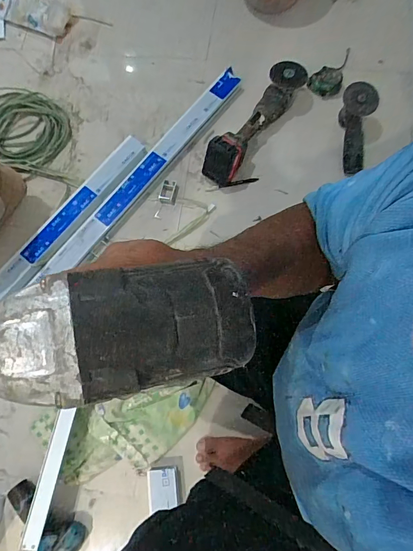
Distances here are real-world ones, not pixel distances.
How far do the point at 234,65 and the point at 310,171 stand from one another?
377 millimetres

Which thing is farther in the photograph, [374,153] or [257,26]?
[257,26]

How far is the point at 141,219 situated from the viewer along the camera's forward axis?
38.66 inches

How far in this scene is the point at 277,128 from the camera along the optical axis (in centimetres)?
101.6

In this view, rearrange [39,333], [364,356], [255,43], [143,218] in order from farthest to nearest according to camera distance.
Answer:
[255,43] > [143,218] > [364,356] > [39,333]

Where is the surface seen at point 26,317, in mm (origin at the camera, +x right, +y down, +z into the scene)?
(-71, 17, 147)

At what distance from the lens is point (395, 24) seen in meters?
1.055

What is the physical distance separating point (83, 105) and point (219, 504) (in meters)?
1.099

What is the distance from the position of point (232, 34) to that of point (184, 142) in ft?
1.170

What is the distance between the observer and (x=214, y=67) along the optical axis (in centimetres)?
110.6

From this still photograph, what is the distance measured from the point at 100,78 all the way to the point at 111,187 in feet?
1.445

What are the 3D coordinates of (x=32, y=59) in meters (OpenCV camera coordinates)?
(-0.570, -0.708, 1.214)

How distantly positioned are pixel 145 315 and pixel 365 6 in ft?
4.552

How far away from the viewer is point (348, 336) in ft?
0.955

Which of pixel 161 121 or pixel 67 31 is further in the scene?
pixel 67 31

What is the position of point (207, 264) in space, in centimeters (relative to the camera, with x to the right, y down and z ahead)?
(0.1, -0.5, 18.3)

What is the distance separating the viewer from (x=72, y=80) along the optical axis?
1.147 meters

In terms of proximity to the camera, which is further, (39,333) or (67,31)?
(67,31)

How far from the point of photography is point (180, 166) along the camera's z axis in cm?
103.0

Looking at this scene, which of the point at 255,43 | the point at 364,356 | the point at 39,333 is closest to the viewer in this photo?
the point at 39,333

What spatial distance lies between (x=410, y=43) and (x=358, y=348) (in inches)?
45.57

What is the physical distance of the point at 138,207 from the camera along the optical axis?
1006 millimetres

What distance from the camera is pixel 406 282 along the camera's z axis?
0.250m
